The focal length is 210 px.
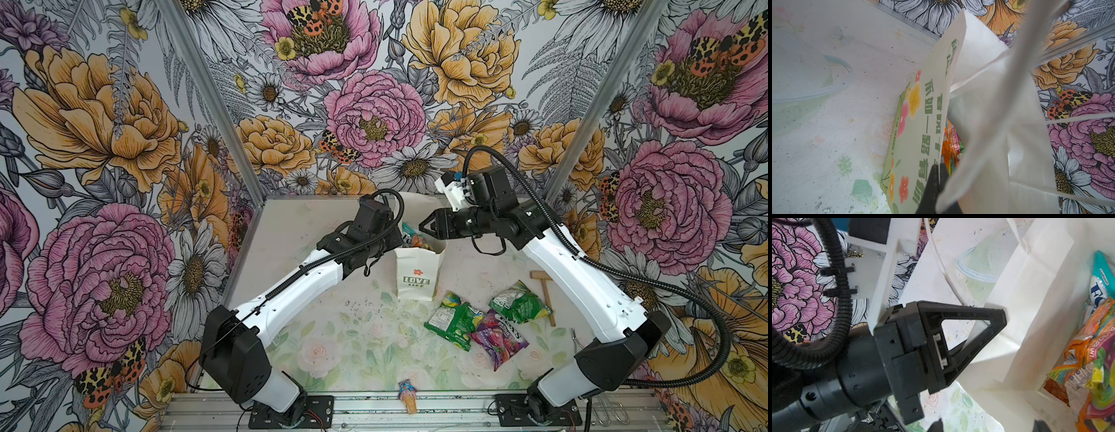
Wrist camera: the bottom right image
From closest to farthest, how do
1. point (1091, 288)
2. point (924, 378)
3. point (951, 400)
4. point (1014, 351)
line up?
point (924, 378), point (1014, 351), point (1091, 288), point (951, 400)

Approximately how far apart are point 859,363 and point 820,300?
58.0 centimetres

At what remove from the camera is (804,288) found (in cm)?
63.5

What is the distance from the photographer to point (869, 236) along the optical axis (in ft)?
0.508

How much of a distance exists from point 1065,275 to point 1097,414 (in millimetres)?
134

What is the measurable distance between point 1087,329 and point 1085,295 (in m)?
0.066

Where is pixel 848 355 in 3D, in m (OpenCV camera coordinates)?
(-0.063, 0.019, 0.166)

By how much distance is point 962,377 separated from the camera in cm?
20.1

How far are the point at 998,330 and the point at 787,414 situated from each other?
0.512 feet

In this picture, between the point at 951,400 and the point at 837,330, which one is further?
the point at 951,400

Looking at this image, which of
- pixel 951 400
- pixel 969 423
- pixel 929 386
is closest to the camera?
pixel 929 386

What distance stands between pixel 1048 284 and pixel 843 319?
0.176 meters

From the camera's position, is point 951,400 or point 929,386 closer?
point 929,386

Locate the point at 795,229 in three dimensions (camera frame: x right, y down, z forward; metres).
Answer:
(-0.336, -0.215, 0.571)

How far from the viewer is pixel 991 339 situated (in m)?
0.192

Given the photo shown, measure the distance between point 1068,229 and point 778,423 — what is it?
26.2 centimetres

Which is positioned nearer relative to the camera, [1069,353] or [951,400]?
[1069,353]

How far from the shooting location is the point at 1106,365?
0.177 meters

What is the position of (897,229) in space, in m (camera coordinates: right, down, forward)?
(-0.030, -0.063, 0.154)

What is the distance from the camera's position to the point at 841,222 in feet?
0.533

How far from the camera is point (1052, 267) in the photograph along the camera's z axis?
0.614ft

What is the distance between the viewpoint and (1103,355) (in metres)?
0.179

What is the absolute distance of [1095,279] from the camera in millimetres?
231
